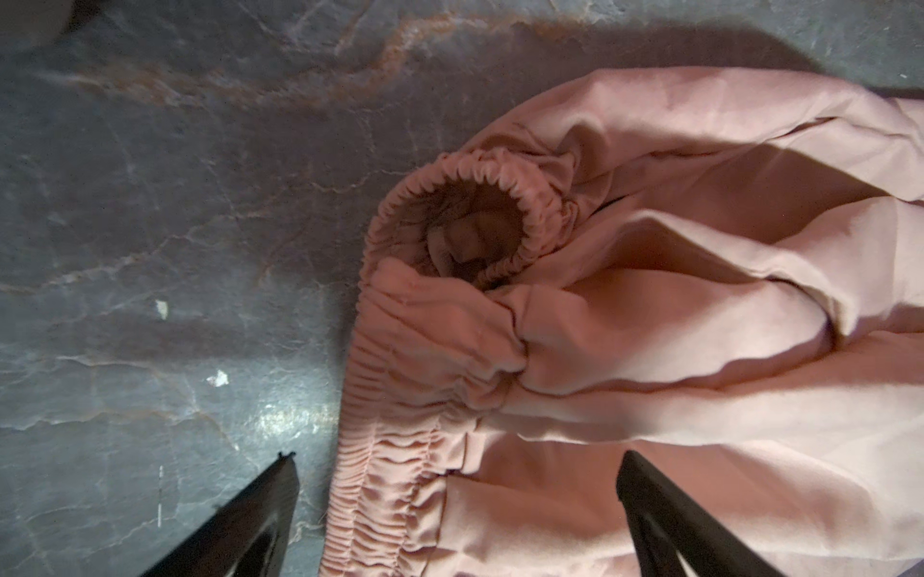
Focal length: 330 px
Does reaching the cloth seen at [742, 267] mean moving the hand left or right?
In the photo, the cloth seen at [742, 267] is found to the right of the gripper.

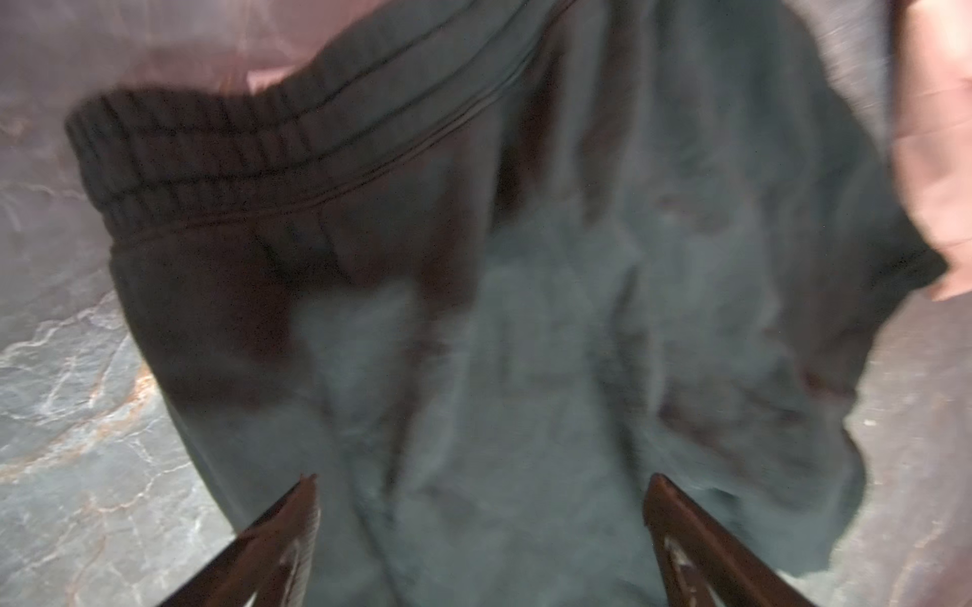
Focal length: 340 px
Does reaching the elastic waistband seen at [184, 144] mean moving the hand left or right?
In the photo, the elastic waistband seen at [184, 144] is found to the left of the gripper.

